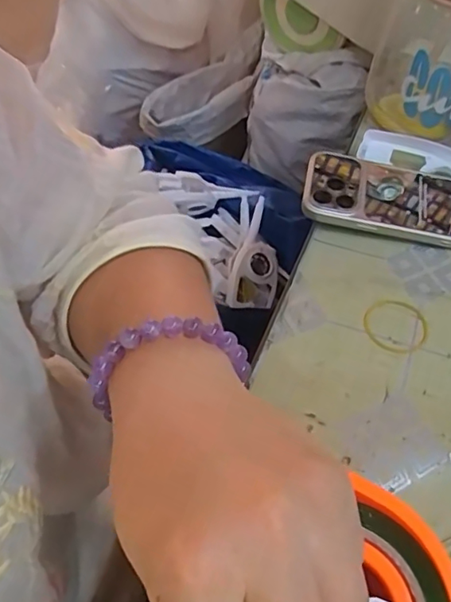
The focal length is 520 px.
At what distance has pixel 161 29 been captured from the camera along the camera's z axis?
103.5 centimetres

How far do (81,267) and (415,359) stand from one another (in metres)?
0.23

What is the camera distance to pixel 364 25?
704 mm

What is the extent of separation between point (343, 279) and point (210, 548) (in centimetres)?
30.8

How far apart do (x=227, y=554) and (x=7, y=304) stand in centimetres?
16.7

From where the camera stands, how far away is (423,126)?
514 mm

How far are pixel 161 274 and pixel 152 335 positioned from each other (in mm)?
81

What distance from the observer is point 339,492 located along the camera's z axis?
14.8 cm

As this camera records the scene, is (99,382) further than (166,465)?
Yes

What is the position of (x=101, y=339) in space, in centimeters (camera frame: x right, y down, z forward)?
(-6.5, 2.2, 29.1)

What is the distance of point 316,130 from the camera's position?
0.75 metres

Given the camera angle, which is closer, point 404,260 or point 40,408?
point 40,408

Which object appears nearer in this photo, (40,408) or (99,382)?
(99,382)

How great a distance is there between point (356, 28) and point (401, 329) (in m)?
0.52

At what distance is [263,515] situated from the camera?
0.14 meters

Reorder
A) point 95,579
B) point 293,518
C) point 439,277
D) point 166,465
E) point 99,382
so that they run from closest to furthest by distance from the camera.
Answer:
point 293,518 < point 166,465 < point 99,382 < point 95,579 < point 439,277

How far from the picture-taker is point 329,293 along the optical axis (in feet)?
1.32

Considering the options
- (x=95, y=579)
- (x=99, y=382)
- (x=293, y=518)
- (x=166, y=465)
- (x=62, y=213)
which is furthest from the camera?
(x=95, y=579)

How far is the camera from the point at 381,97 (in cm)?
54.9

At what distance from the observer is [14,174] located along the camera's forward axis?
248 millimetres

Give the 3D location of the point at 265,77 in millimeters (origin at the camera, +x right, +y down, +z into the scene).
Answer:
(64, -328, 806)

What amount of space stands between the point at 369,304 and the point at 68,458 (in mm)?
237

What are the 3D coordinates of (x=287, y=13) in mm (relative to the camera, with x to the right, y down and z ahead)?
(88, -381, 727)
